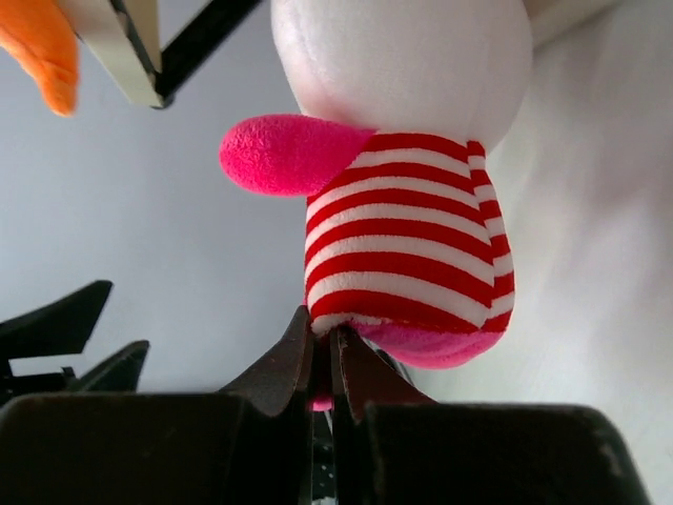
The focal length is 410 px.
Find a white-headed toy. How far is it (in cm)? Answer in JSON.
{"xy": [410, 88], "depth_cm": 13.5}
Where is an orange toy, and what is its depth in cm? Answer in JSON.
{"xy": [38, 36], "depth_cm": 16.0}
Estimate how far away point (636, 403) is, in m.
0.182
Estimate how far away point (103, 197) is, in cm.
53.0
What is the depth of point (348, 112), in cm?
14.0
